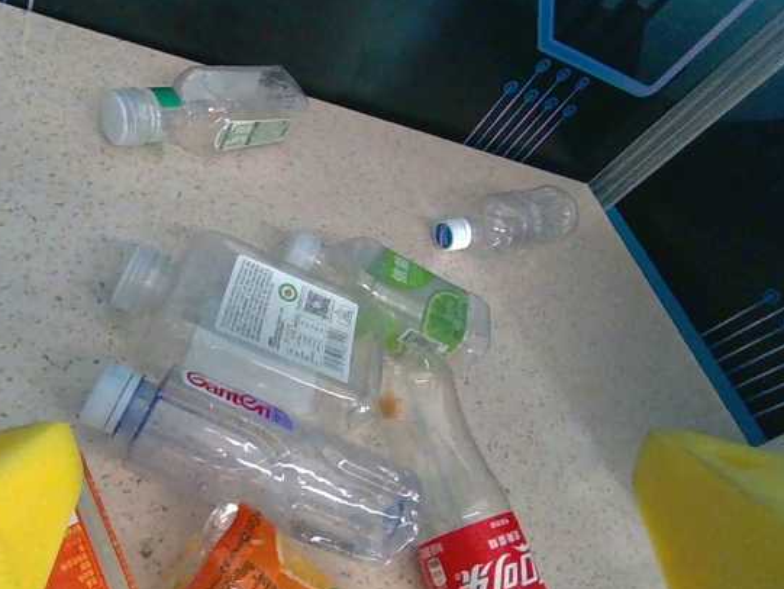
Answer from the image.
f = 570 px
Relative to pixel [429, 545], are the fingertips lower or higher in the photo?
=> The fingertips are higher in the photo.
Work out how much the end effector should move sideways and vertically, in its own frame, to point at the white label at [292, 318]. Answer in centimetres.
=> Go 3.9 cm left and 11.9 cm down.
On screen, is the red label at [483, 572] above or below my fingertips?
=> In the shot, the red label at [483, 572] is below the fingertips.
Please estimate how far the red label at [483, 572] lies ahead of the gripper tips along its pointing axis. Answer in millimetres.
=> 118 mm more.
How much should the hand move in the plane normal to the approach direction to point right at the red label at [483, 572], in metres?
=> Move 0.068 m right and 0.212 m down.
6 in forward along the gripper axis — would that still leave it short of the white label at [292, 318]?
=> yes
